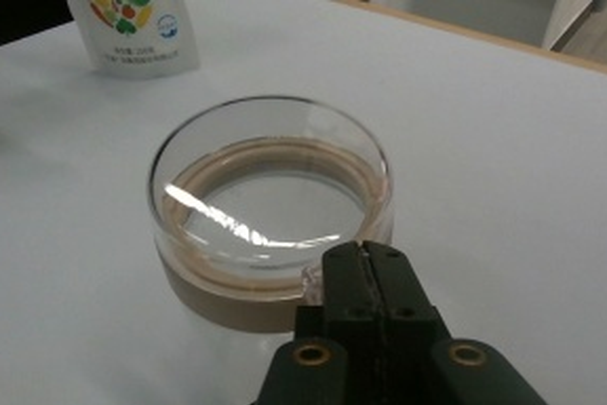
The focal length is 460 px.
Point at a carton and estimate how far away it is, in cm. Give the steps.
Location: (133, 36)
Endpoints: (83, 40), (192, 40)
Size in pixels = 192 − 83 = 109 px
Real size ≈ 9.4 cm
Distance = focal length × real size / size in pixels = 460 × 9.4 / 109 = 39.7 cm
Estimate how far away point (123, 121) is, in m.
0.364
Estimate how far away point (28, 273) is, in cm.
25.9
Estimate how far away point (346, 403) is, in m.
0.063
